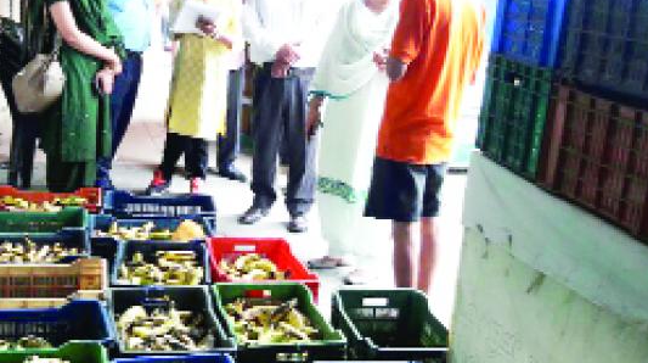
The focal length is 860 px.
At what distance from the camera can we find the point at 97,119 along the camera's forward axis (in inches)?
189

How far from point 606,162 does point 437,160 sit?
68.2 inches

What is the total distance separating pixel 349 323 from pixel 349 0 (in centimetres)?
202

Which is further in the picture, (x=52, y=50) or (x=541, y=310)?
(x=52, y=50)

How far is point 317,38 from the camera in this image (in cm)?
531

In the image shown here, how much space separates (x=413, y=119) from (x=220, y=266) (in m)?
1.05

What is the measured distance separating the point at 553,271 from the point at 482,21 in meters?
1.84

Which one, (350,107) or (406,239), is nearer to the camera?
(406,239)

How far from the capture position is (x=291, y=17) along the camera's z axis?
5252mm

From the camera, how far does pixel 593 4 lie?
6.78 ft

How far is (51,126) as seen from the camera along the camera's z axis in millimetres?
4475

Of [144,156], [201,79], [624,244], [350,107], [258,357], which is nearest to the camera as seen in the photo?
[624,244]

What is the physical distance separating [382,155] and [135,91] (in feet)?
8.12

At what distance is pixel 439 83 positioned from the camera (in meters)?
3.61

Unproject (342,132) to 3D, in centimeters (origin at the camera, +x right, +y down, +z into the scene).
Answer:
(10, -27, 470)

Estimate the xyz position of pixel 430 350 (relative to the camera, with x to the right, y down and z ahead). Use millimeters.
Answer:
(354, 559, 2927)

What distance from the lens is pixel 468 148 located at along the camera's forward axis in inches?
305

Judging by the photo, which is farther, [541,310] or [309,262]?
[309,262]

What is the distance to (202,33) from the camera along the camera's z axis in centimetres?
535

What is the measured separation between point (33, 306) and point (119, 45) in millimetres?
2118

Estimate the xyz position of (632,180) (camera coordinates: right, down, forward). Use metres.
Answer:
(0.65, 0.00, 1.88)

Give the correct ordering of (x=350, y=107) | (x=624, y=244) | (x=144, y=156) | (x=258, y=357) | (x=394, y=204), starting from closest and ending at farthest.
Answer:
(x=624, y=244)
(x=258, y=357)
(x=394, y=204)
(x=350, y=107)
(x=144, y=156)

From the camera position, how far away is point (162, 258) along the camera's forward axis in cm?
364
